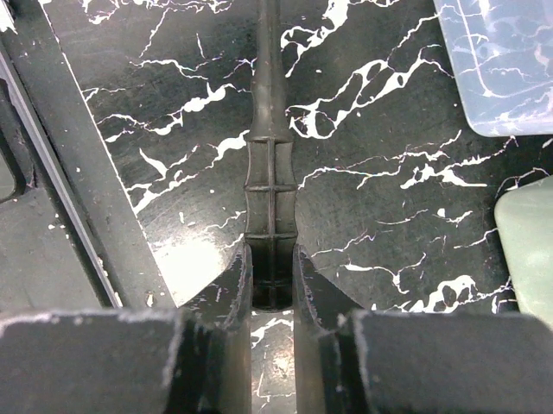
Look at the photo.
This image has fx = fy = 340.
Give me the depth of point (x=99, y=115). [centimeters] Roughly is fine. Leave out the unit. Answer: 21
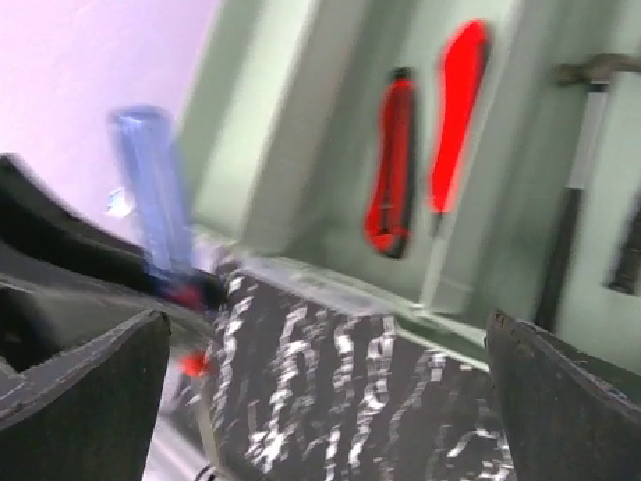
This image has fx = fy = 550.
Give me the depth of point (x=4, y=480). [centimeters] Roughly is fine. Leave out the unit. Answer: 8
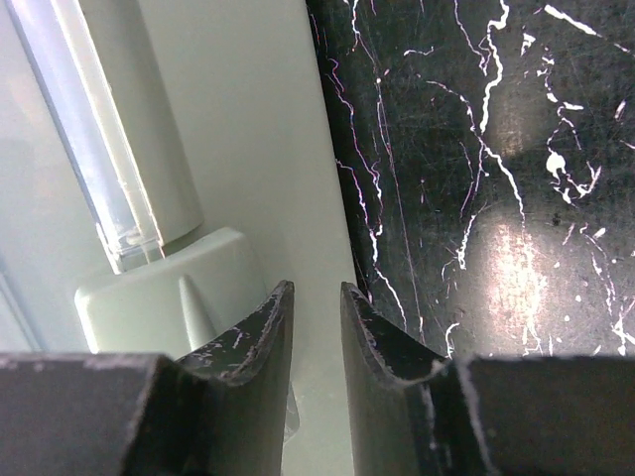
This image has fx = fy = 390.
Give me the depth of point (x=167, y=164). [centimeters] Roughly is fine. Leave out the unit. Answer: 12
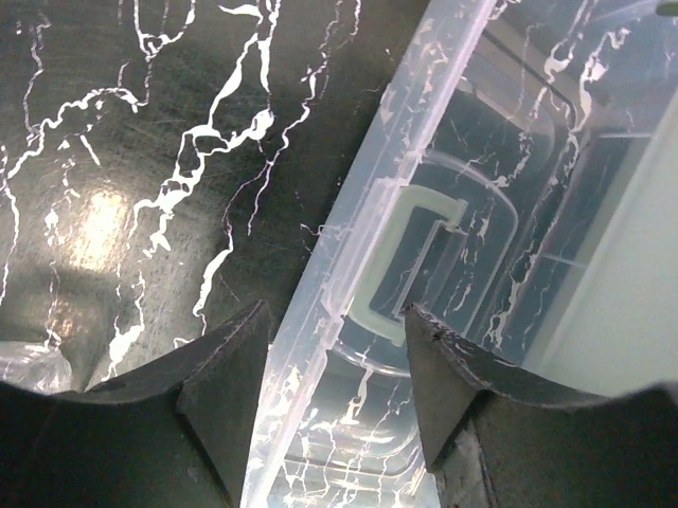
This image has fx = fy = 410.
Give me the depth of point (x=548, y=489). [centimeters] Roughly is fine. Leave out the unit. Answer: 6
